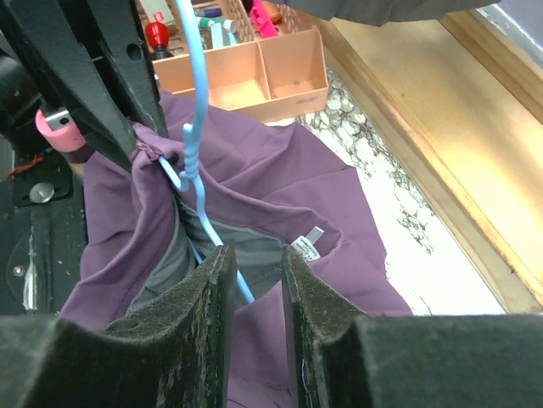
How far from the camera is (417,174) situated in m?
0.463

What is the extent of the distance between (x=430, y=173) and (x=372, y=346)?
0.446 m

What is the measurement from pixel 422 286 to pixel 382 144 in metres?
0.198

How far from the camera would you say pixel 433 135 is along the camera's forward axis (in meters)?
0.508

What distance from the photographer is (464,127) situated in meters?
0.515

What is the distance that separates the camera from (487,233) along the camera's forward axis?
385mm

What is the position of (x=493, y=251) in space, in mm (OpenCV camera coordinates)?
(233, 49, 383)

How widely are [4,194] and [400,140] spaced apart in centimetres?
51.1

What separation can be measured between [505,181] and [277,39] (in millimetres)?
349

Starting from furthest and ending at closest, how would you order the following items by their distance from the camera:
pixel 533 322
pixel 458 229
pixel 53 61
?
pixel 458 229 > pixel 53 61 > pixel 533 322

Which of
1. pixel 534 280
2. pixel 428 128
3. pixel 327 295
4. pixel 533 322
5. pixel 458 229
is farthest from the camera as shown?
pixel 428 128

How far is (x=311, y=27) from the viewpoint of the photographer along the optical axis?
0.509 meters

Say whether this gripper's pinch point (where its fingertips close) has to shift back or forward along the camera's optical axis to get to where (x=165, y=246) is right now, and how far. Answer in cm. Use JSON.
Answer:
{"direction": "forward", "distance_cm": 6.7}

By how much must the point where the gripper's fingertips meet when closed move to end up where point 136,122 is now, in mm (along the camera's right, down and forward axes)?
(-73, -67, 64)

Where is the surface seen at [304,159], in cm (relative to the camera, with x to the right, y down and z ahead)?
(4.1, -5.6, 46.5)

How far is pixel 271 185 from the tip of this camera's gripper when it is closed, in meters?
0.296

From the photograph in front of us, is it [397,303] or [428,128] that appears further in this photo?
[428,128]

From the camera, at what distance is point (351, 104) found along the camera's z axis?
0.541 metres

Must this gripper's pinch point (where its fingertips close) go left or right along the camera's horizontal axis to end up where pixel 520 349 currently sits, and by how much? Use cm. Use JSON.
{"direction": "right", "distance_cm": 2.7}

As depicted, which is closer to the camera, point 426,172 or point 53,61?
point 53,61

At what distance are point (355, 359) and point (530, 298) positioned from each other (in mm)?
416

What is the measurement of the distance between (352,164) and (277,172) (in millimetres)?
110

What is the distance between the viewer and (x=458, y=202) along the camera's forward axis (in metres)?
0.408

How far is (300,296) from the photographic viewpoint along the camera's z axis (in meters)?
0.091

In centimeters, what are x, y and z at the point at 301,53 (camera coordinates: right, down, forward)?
(4.2, -20.9, 51.1)

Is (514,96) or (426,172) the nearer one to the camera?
(426,172)

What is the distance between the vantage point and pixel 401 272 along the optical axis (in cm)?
41.9
